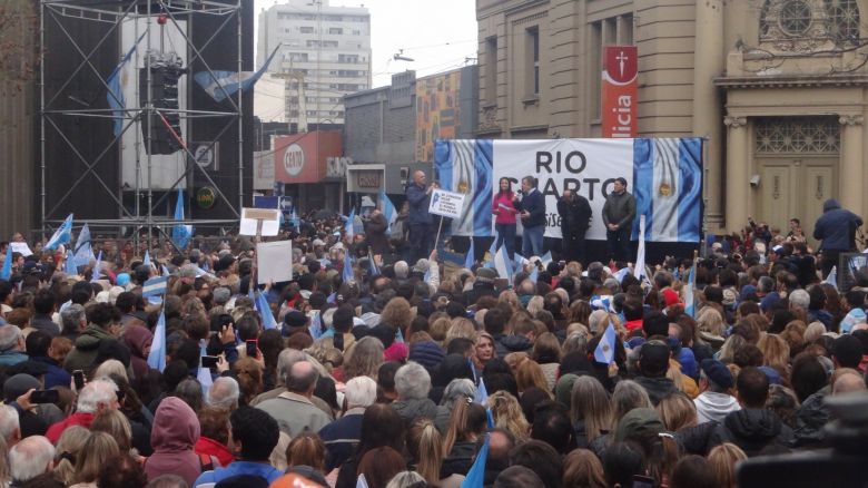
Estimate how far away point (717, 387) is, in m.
6.898
